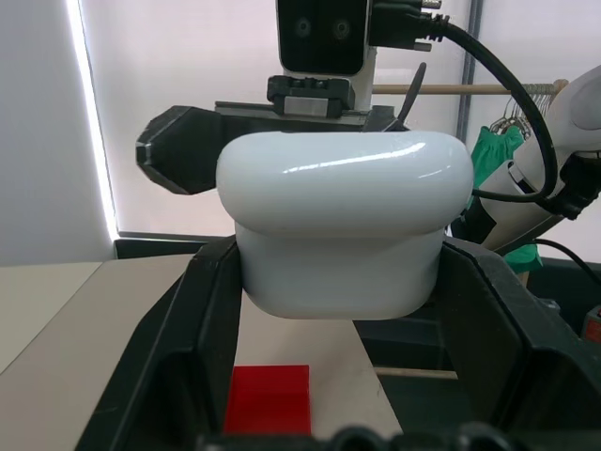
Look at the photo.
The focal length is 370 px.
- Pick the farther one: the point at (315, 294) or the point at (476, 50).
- the point at (476, 50)
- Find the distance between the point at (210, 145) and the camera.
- 0.150m
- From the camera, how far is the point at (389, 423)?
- 0.295m
